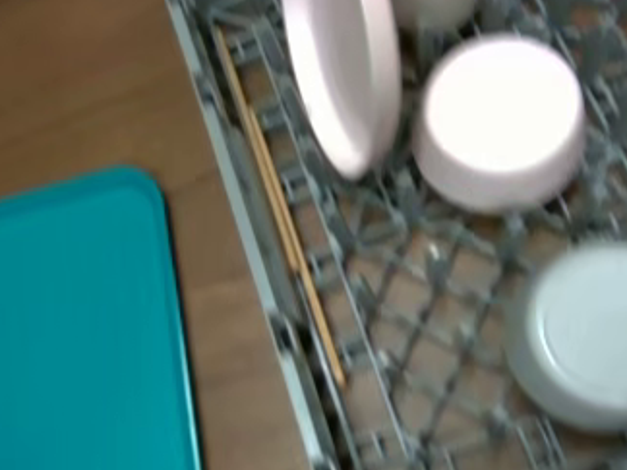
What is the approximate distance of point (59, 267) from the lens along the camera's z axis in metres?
0.551

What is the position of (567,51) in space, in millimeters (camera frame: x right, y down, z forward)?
(195, -140, 501)

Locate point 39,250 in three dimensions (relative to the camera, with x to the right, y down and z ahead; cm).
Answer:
(-25.0, 1.4, 56.0)

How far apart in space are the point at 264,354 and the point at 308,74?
0.224 m

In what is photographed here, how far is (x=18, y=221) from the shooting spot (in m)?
0.574

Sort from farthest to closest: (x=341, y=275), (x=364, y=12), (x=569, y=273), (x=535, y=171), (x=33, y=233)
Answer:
(x=33, y=233)
(x=341, y=275)
(x=535, y=171)
(x=569, y=273)
(x=364, y=12)

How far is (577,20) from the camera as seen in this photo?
1.691 ft

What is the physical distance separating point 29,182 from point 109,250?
4.60 inches

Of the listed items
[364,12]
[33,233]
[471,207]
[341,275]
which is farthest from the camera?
[33,233]

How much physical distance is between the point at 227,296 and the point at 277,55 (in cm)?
21.3

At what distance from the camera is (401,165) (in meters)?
0.499

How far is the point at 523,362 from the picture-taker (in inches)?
14.91

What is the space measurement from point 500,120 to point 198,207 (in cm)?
25.8

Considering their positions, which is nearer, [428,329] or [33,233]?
[428,329]

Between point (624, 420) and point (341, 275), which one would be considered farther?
point (341, 275)

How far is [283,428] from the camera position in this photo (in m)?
0.472

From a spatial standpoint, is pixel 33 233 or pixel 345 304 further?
pixel 33 233

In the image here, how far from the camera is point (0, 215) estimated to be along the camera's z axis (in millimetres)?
574

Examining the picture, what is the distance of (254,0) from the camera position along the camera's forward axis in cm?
57.1

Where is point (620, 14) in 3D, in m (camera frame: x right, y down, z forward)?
(0.234, -0.168, 0.502)

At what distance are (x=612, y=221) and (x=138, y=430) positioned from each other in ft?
1.293

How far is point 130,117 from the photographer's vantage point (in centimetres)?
58.4

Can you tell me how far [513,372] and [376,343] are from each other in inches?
4.17
